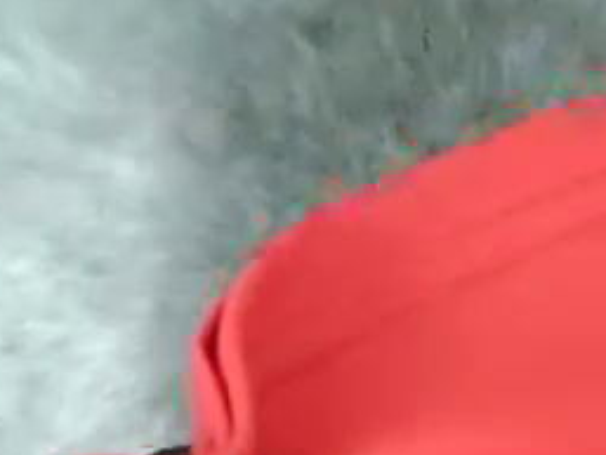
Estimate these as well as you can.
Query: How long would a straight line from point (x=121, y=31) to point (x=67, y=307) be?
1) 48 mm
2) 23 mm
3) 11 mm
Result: 1
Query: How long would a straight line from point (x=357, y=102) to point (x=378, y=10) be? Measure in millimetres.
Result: 14 mm
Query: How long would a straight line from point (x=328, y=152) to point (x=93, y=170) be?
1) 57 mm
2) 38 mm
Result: 2
